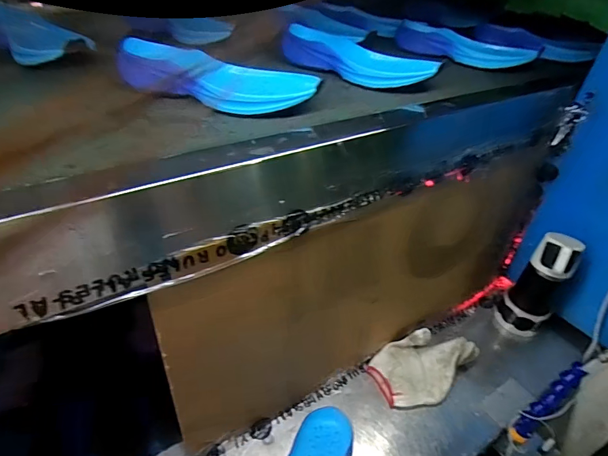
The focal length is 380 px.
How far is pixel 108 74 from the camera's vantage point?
1.684ft

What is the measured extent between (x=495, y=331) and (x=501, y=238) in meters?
0.181

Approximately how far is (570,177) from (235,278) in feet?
1.967

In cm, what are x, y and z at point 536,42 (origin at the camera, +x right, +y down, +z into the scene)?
(42.3, -33.8, 69.8)

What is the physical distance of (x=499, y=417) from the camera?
1.932 feet

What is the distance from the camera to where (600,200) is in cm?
62.5

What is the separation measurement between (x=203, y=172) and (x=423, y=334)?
0.487 meters

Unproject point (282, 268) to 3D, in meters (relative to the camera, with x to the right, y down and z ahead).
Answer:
(-0.023, 0.043, 0.413)

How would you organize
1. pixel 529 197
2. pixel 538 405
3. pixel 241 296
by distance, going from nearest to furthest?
pixel 241 296 < pixel 538 405 < pixel 529 197

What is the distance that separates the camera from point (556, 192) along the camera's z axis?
677mm

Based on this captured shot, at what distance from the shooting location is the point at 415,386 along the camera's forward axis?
2.023 ft

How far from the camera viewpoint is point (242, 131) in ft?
1.273

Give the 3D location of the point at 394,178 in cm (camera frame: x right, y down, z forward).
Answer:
(10.9, -6.0, 46.4)

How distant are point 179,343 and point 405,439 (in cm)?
37.3

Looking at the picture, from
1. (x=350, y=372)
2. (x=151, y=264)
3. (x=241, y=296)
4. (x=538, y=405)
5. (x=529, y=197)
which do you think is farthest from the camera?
(x=529, y=197)

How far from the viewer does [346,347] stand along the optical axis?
0.606m

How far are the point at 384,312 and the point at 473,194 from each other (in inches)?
8.96

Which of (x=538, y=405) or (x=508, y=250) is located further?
(x=508, y=250)

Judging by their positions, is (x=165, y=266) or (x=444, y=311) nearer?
(x=165, y=266)

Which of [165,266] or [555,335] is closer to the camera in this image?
[165,266]

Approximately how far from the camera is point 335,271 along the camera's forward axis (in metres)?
0.487

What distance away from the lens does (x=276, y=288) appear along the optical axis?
0.423 m

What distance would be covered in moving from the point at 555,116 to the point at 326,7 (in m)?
0.466
